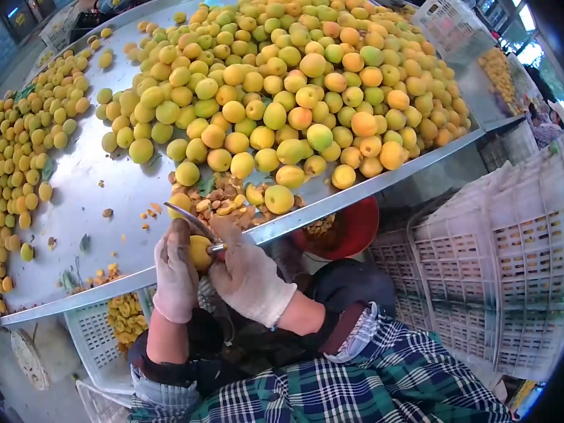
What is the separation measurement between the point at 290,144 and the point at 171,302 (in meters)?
0.286

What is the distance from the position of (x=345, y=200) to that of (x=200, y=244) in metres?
0.236

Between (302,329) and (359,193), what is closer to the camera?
(302,329)

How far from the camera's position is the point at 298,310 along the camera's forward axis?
0.241 meters

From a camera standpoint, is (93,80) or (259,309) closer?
(259,309)

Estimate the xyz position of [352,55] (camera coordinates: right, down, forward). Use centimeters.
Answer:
(14.4, -30.0, 32.6)

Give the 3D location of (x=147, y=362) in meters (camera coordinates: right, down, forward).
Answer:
(-0.166, 0.196, 0.186)

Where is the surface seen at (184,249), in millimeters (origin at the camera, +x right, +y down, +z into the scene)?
(-104, 41, 214)

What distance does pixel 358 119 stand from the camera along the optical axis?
0.345m

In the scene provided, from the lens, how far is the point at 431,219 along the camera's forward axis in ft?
1.583

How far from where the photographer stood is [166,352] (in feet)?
0.642

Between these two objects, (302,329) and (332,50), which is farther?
(332,50)

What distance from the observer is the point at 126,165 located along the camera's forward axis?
0.361 m

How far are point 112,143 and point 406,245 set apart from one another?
2.704 feet

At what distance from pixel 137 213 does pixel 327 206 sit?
0.344m

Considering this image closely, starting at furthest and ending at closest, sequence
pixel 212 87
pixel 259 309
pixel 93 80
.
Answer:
1. pixel 93 80
2. pixel 212 87
3. pixel 259 309

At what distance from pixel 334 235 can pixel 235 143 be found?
47.0 centimetres

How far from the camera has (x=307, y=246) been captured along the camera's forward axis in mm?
683

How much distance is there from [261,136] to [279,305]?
0.278m

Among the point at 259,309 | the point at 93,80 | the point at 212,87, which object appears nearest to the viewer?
the point at 259,309

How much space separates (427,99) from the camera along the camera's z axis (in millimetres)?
366

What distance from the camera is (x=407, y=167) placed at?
0.388m

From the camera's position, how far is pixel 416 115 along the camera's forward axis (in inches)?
14.21
